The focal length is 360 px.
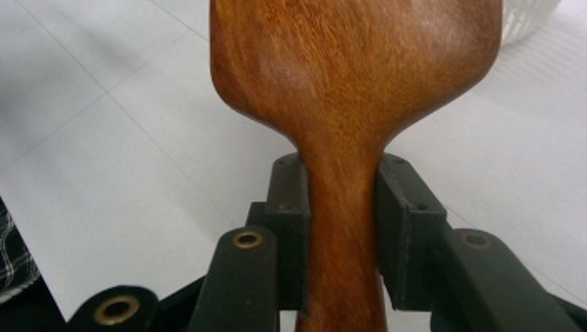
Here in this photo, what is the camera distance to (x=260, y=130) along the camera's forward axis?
260 millimetres

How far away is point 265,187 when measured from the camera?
23.6 centimetres

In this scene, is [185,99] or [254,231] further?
[185,99]

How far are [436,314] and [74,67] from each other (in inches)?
14.56

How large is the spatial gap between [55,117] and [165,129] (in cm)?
10.7

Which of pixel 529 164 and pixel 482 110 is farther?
pixel 482 110

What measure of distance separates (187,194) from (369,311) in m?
0.188

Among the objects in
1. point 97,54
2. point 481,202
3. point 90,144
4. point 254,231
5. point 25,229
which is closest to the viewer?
point 254,231

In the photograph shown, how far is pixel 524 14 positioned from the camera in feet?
0.738

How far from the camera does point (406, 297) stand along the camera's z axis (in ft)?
0.247

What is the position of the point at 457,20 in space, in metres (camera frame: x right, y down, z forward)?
(0.036, -0.032, 0.078)

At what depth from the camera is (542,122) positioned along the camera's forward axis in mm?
221

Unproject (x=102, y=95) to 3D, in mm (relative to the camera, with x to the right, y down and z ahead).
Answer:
(-161, -59, 310)

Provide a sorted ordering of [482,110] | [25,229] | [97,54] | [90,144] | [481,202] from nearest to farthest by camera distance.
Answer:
[481,202], [482,110], [25,229], [90,144], [97,54]

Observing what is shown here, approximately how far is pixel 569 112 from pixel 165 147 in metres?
0.272

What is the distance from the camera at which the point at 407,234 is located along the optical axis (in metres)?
0.071

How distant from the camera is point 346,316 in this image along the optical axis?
0.079 meters

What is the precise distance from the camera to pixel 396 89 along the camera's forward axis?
81 millimetres

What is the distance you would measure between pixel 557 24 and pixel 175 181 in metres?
0.295

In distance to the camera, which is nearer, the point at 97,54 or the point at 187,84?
the point at 187,84

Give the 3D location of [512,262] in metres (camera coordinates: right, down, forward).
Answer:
(0.039, 0.017, 0.063)

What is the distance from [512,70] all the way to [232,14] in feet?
0.758

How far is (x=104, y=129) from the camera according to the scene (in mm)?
291
